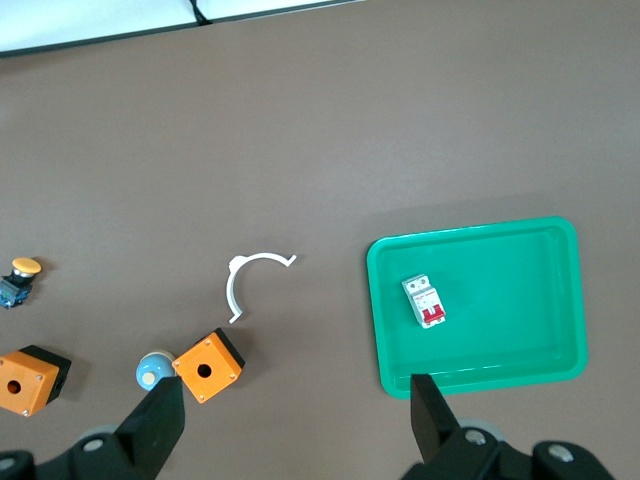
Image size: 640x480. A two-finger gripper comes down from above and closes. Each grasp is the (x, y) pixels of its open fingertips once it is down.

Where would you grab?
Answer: [[404, 307], [440, 292]]

